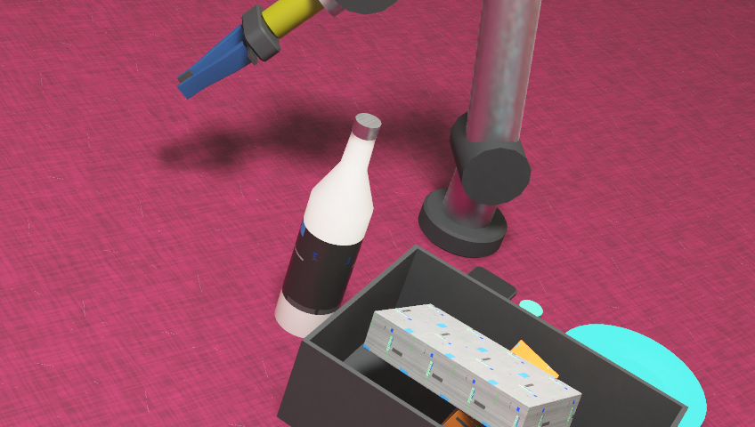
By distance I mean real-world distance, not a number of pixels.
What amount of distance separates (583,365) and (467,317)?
15.6 centimetres

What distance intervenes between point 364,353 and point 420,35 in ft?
2.970

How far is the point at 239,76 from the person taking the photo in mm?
2019

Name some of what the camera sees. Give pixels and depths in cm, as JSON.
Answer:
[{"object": "bottle", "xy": [329, 236], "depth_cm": 147.2}]

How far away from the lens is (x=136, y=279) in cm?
156.3

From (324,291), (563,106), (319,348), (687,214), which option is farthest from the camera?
(563,106)

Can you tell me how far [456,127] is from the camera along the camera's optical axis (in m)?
1.779

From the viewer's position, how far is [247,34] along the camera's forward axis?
1580 millimetres

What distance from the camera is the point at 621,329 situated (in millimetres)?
1731

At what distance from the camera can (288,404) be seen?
1425mm

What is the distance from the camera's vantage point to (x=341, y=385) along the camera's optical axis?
1.371 meters

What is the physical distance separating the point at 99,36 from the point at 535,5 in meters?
0.752

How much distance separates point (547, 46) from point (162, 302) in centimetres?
114.5

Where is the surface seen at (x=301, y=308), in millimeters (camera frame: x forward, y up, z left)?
(1537, -115, 92)

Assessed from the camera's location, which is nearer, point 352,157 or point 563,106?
point 352,157

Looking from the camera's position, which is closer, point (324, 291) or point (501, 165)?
point (324, 291)

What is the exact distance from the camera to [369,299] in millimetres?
1499

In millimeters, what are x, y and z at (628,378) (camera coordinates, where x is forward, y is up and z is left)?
(1488, -194, -294)
